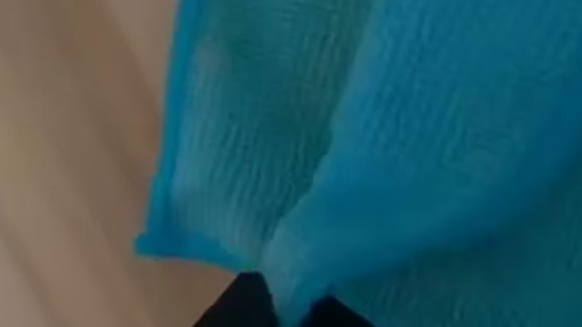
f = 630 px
Question: the camera and the spot at pixel <530, 219> less than 0.06 meters apart? (Y/N)
Answer: N

Question: How far into the scene is the spot at pixel <399, 289>, counting from the camera?
Answer: 0.117 meters

Question: Give me the direct distance from the spot at pixel <530, 285> to the spot at pixel <418, 18>.
Answer: 0.050 meters

Question: From where this photo was taken, how far away is the spot at pixel <383, 55>?
Answer: 0.109 meters

Question: Range to the spot at pixel <530, 285>?
Answer: 0.113 meters

